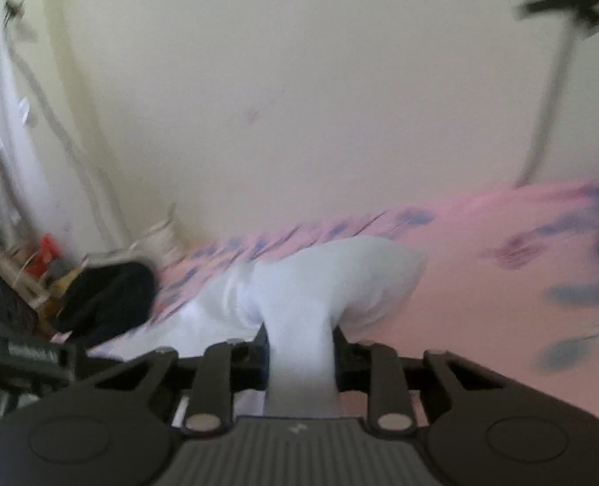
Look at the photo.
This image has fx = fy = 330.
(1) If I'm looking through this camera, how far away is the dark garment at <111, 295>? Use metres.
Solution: 0.456 m
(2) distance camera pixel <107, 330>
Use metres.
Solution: 0.428 m
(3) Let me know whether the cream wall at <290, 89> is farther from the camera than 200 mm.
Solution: Yes
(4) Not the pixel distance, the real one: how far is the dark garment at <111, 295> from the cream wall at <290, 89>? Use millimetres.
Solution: 421 mm
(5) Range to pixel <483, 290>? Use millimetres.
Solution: 253 mm
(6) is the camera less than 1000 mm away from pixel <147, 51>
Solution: Yes
